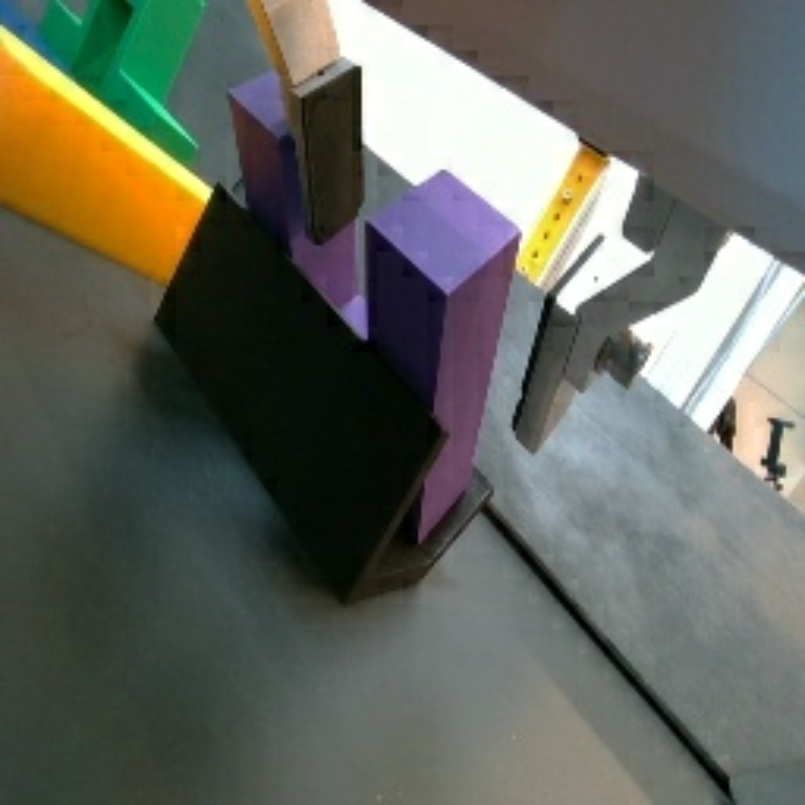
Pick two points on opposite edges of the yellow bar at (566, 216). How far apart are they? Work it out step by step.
Actual size ≈ 3.3 cm
Endpoints: (549, 207), (576, 222)
Size in the image = √((576 − 549)² + (222 − 207)²) = 31 px
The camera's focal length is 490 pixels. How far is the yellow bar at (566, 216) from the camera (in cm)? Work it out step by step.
Depth = focal length × actual size / size in the image = 490 × 3.3 / 31 = 52.2 cm
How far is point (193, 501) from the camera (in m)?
0.128
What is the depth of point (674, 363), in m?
0.507
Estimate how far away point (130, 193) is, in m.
0.202
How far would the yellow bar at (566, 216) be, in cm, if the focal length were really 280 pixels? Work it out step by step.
Depth = focal length × actual size / size in the image = 280 × 3.3 / 31 = 29.8 cm
